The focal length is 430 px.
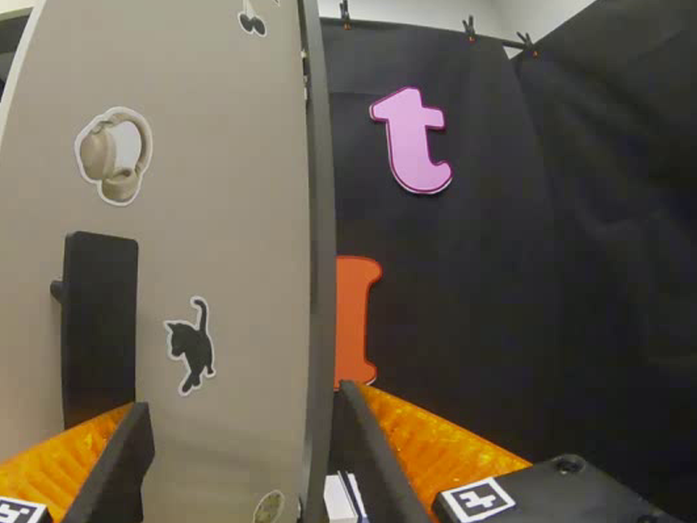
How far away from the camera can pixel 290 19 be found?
0.347m

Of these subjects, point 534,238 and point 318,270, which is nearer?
point 318,270

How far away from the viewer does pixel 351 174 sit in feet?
2.838

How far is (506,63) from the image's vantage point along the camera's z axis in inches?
39.13

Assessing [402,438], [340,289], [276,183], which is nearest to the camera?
[402,438]

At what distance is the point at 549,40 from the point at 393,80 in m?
0.502

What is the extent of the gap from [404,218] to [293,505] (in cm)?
67.8

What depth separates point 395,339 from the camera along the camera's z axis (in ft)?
2.766

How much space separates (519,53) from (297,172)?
106.2 cm

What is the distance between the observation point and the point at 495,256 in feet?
2.951

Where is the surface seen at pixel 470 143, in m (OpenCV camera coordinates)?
(0.301, -0.297, 0.930)

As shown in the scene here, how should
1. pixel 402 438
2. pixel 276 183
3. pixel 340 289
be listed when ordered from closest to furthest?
pixel 402 438
pixel 276 183
pixel 340 289

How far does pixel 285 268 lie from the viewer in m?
0.308

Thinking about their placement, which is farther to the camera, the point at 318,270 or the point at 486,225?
the point at 486,225

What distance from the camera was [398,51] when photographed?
944 mm

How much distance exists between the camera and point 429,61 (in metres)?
0.954

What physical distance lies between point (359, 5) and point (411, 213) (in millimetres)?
1123

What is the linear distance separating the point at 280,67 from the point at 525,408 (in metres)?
0.931

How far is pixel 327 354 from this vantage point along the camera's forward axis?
0.325 meters

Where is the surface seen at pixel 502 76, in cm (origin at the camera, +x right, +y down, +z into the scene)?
(44.7, -52.8, 98.2)

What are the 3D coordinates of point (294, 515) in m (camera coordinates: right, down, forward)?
(-0.027, 0.255, 0.309)

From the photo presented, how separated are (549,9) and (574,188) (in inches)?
42.56
